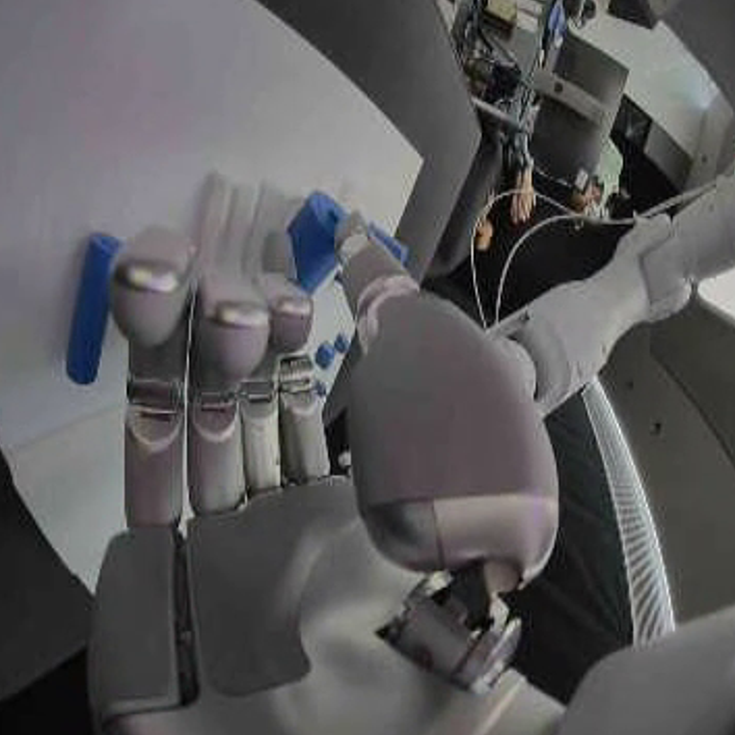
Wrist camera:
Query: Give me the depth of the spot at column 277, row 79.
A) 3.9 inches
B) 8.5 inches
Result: A)
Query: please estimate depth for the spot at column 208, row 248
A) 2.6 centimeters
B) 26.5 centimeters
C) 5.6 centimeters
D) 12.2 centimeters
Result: D)
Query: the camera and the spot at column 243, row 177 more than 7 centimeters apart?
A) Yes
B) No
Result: A)
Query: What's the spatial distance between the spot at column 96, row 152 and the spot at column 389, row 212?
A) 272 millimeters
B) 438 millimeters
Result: A)
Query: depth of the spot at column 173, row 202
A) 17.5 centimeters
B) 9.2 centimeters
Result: B)
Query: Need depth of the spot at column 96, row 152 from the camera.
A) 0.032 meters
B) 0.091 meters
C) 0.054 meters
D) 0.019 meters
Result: C)
